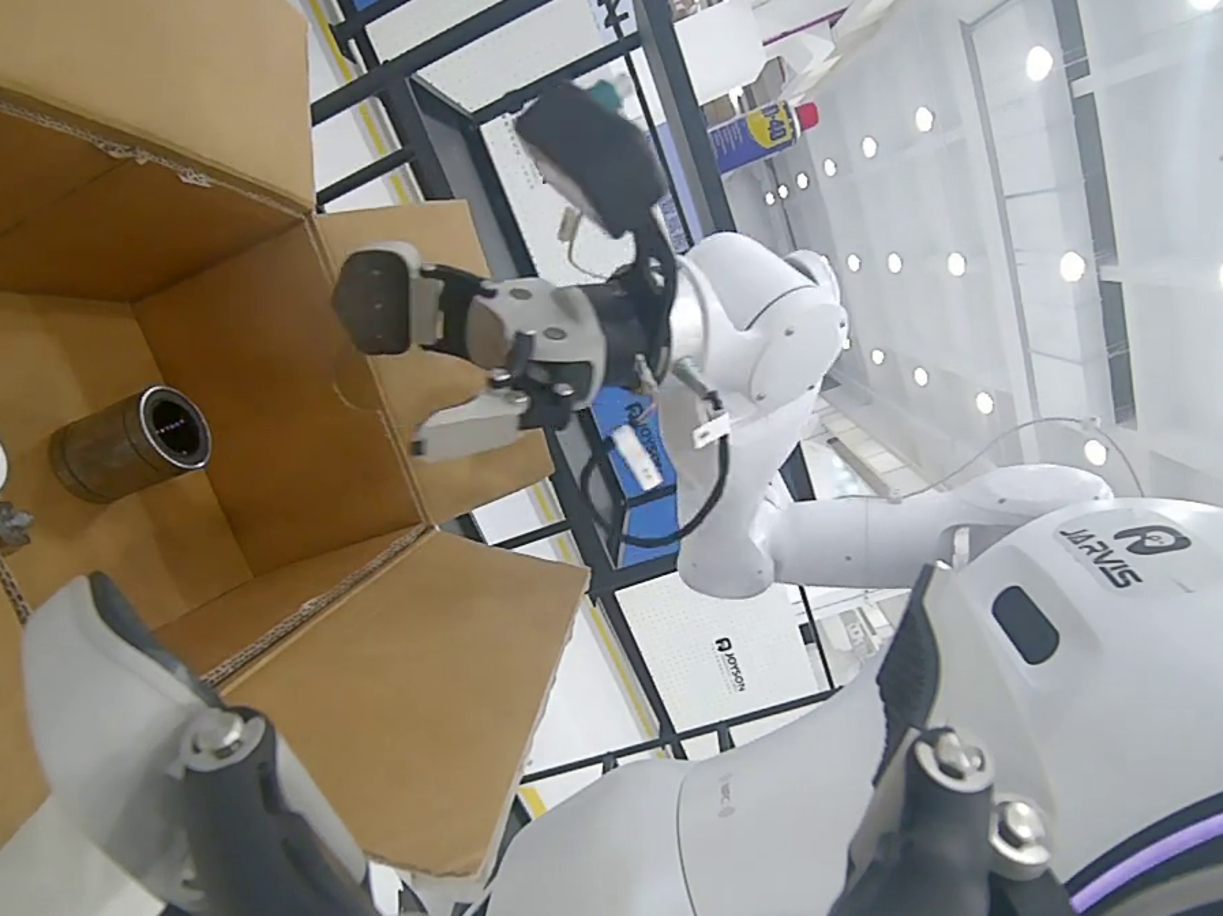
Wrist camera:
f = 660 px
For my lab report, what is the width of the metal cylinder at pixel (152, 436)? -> ~4.8 cm
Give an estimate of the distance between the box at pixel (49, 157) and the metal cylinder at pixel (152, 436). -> ~14.2 cm
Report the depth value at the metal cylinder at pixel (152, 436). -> ~35.6 cm
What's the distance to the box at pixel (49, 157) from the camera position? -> ~26.7 cm
